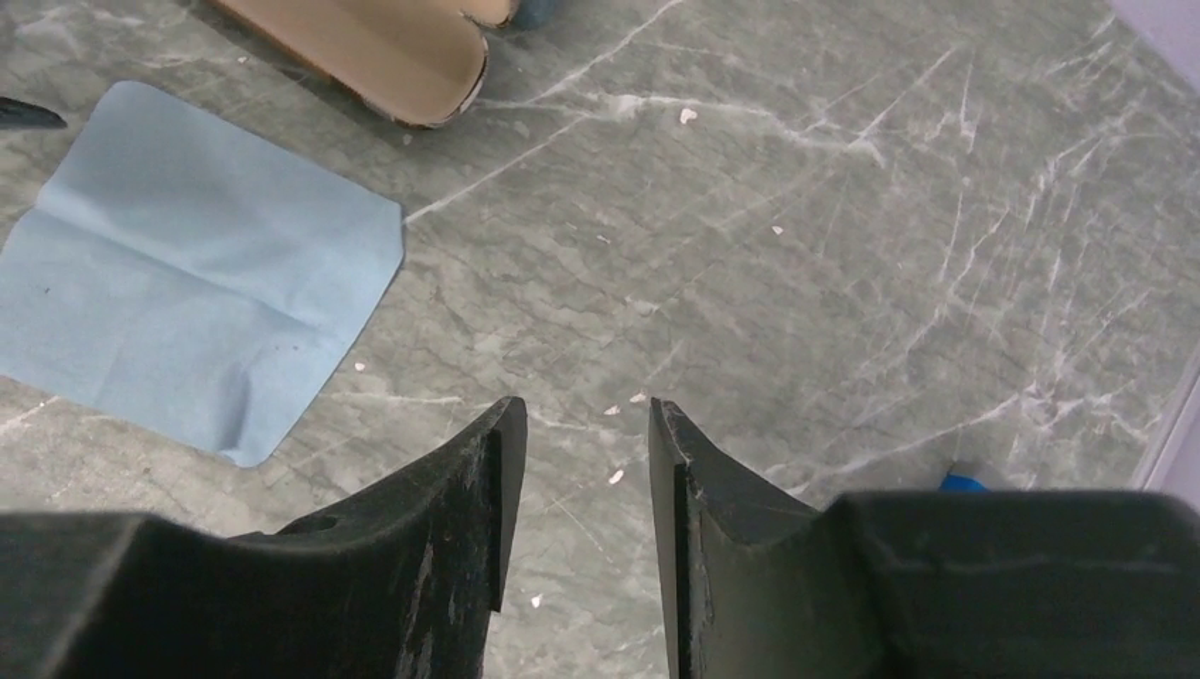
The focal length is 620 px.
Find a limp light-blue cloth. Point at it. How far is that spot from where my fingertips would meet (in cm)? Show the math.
Where the fingertips would meet: at (587, 413), depth ≈ 14.9 cm
Limp light-blue cloth: at (201, 258), depth ≈ 26.5 cm
Ahead = object depth − fingertip depth = 26.5 − 14.9 = 11.6 cm
Right of the fingertips ≈ -17.3 cm
Down from the fingertips ≈ -5.3 cm
Total distance = √(ahead² + right² + down²) = √(11.6² + (-17.3)² + (-5.3)²) = 21.5 cm
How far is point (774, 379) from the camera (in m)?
0.318
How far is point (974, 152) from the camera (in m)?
0.358
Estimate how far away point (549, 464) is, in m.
0.290
